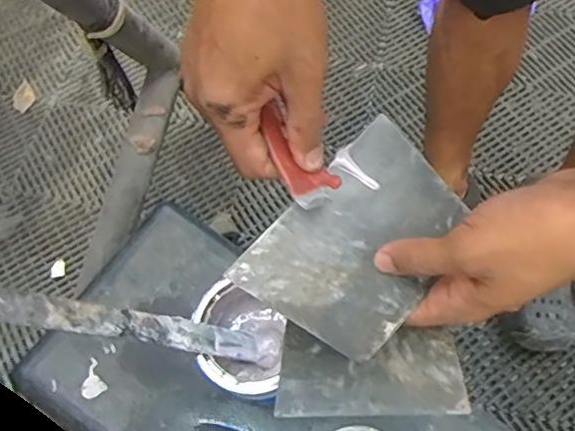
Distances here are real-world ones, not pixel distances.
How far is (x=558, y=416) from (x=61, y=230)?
863 mm

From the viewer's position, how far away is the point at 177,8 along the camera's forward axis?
122.5 centimetres

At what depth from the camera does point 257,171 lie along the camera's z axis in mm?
345

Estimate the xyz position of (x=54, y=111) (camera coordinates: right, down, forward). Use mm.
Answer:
(-445, -200, 1122)

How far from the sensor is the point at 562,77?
108.9cm

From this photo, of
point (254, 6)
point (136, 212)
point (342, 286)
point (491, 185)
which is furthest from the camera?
point (491, 185)

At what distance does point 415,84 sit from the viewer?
1.105 meters

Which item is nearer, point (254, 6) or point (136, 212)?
point (254, 6)

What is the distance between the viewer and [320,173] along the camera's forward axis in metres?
0.365

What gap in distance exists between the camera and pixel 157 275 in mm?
636

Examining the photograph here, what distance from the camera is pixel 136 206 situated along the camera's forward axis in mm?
741

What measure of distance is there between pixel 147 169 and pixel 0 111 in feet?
1.778

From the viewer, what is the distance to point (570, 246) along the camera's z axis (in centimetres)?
27.0

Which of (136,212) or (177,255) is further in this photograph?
(136,212)

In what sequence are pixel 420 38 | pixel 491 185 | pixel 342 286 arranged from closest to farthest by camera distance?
pixel 342 286
pixel 491 185
pixel 420 38

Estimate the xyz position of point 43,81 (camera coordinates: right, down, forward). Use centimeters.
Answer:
(-48.1, -26.5, 115.9)

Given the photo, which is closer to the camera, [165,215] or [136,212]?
[165,215]

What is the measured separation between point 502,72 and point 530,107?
0.394 metres

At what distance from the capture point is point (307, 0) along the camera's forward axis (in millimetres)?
306

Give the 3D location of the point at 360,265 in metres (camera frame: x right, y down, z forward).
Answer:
(0.045, 0.031, 0.350)

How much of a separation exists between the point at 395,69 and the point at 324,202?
2.751ft

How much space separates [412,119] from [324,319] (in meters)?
0.805

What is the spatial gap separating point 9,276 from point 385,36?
833 mm
